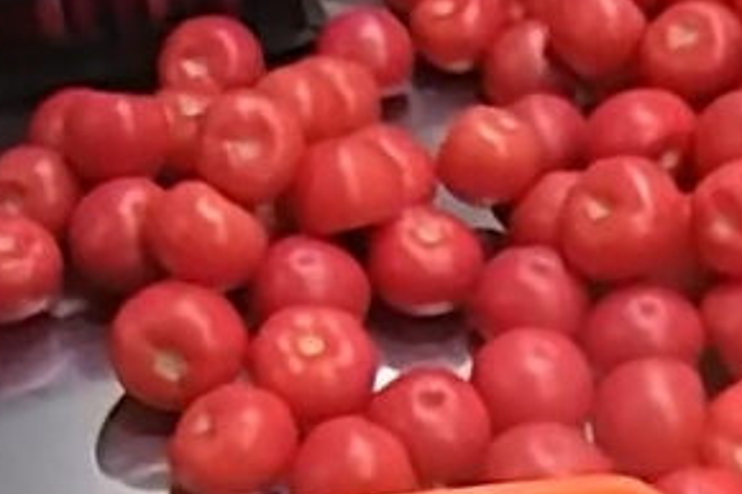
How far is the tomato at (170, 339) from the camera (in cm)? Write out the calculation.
Endpoints: (109, 344), (248, 344)
Actual span ≈ 7.9 cm
Span in the image = 248 − 109 = 139 px
Focal length ≈ 1550 px
Distance = focal length × actual span / span in the image = 1550 × 7.9 / 139 = 88.1 cm
